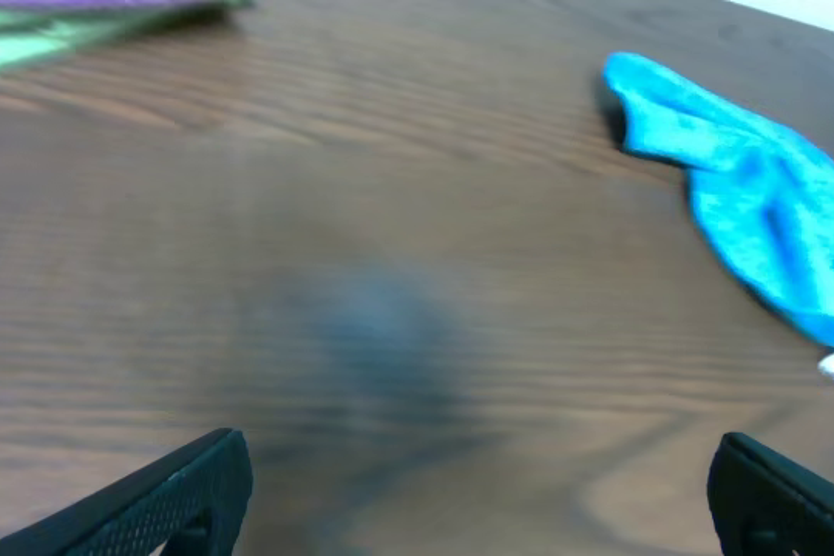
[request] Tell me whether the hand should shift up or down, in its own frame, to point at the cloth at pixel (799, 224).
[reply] down
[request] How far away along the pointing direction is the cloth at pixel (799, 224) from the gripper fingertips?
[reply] ~0.295 m
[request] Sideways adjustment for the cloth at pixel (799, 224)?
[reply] right 0.251 m
